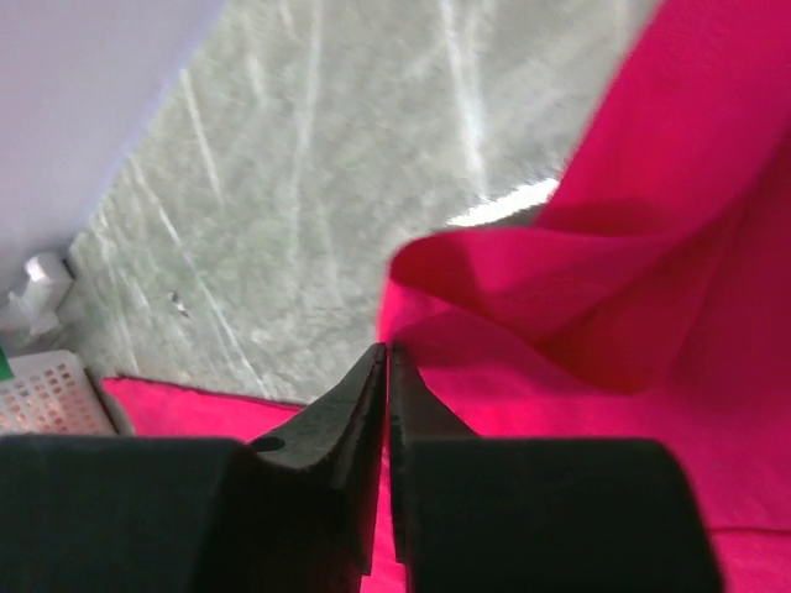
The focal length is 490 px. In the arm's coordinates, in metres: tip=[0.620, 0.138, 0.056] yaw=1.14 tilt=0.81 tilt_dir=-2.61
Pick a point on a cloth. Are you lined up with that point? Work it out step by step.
Cloth: at (630, 315)
Going straight down, the gripper lands at: (445, 320)
Error right in the picture ≈ 0.061 m
Error up in the picture ≈ 0.026 m
Picture right, in the arm's axes = (cos(yaw), sin(yaw)) = (cos(1.14), sin(1.14)) = (0.418, 0.909)
Picture up, in the arm's axes = (-sin(yaw), cos(yaw)) = (-0.909, 0.418)
Move = error right × picture right + error up × picture up = 0.061 × (0.418, 0.909) + 0.026 × (-0.909, 0.418) = (0.002, 0.066) m
Goal = tip + move = (0.620, 0.138) + (0.002, 0.066) = (0.622, 0.204) m
Length of the move = √(0.002² + 0.066²) = 0.066 m
Lined up (within 0.02 m)? 0.066 ≥ 0.02, so no
